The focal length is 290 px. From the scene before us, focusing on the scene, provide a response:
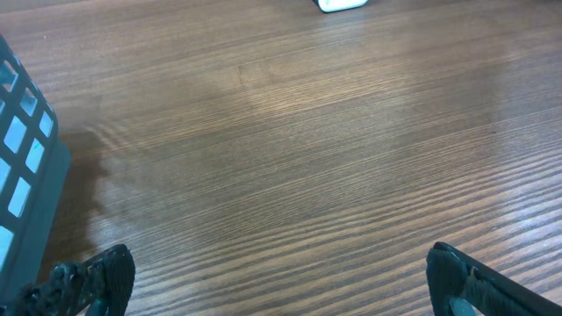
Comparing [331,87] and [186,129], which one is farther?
[331,87]

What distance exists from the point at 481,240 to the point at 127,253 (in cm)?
24.0

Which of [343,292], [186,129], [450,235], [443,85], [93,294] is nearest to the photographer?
[93,294]

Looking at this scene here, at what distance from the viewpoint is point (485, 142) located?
275 mm

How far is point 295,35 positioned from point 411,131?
0.217m

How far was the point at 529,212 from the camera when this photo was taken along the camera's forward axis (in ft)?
0.752

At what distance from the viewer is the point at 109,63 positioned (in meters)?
0.373

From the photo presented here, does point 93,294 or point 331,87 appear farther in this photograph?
point 331,87

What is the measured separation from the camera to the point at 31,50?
1.310ft

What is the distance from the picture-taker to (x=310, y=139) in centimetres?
28.2

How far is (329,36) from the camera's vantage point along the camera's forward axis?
0.398 metres

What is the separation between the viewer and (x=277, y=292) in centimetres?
19.8

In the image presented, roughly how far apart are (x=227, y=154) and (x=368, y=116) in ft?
0.495

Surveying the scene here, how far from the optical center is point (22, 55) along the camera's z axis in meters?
0.392

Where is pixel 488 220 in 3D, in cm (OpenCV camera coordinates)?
(16.5, 5.0, 22.6)

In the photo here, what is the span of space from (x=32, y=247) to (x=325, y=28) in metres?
0.406

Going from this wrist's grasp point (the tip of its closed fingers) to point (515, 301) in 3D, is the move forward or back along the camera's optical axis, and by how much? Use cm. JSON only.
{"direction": "back", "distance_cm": 3.2}

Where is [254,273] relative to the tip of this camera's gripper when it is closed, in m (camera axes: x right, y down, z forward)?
(-0.020, 0.050, 0.111)

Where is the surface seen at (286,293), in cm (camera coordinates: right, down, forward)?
(0.3, 9.4, 19.7)

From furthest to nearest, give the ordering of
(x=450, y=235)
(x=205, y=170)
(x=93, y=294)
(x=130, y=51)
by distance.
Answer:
1. (x=130, y=51)
2. (x=205, y=170)
3. (x=450, y=235)
4. (x=93, y=294)

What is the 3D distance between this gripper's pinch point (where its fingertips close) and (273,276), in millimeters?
121

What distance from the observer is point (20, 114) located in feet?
0.655

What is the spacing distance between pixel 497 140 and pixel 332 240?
0.651ft

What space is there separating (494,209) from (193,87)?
1.065 feet

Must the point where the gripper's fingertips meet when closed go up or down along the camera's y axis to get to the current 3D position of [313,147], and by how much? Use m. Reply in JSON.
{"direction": "up", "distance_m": 0.044}

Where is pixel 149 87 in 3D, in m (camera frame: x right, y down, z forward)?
(-0.159, -0.085, 0.340)

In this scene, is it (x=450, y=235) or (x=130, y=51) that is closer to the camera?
(x=450, y=235)
